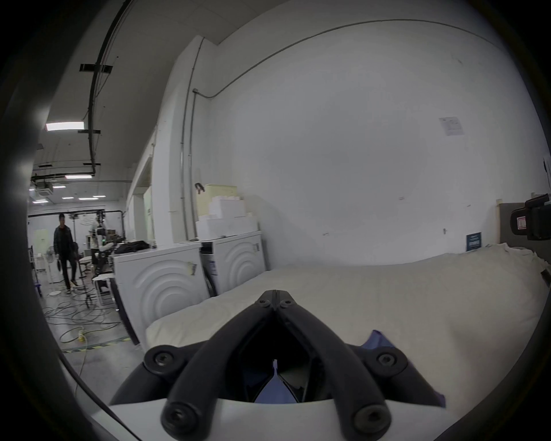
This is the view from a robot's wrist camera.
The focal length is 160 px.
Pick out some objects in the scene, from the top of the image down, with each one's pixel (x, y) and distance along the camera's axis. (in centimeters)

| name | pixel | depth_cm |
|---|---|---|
| yellow box | [203, 199] | 142.5 |
| white foam box | [221, 207] | 124.1 |
| white foam box | [207, 229] | 111.0 |
| white washing machine | [230, 262] | 116.7 |
| white washing machine | [152, 284] | 66.4 |

